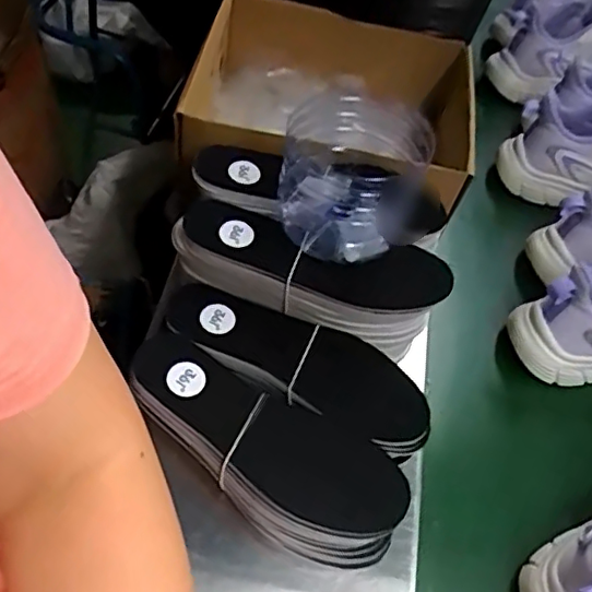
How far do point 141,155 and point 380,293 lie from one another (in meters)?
1.03

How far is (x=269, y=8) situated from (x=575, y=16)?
0.36 m

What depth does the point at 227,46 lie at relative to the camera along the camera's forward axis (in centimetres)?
69.7

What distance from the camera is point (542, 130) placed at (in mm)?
661

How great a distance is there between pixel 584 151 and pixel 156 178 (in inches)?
35.80

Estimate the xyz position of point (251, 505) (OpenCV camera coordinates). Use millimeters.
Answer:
(-29, 138, 424)

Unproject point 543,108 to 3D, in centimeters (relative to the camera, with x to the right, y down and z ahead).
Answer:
(24.7, -18.7, 65.6)

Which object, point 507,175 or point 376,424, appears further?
point 507,175

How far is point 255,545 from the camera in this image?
44.7 cm

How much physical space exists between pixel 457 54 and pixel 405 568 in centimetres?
46.6

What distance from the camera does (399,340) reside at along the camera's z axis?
0.51 meters

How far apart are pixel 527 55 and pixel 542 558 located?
1.903 feet

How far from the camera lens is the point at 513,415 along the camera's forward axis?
584mm

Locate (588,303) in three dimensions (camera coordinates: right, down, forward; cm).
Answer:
(23.3, 0.6, 52.3)

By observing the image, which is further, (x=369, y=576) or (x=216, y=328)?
(x=216, y=328)

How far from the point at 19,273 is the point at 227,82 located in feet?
1.78

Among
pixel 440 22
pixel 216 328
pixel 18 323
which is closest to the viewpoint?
pixel 18 323

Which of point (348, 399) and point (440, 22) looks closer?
point (348, 399)

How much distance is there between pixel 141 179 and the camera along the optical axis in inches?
54.08

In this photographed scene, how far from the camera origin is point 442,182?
540 millimetres

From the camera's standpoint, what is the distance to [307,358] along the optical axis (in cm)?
47.9

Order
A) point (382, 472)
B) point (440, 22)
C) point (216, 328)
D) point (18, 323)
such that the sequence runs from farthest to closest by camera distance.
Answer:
point (440, 22)
point (216, 328)
point (382, 472)
point (18, 323)

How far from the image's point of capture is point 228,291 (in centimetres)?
51.1
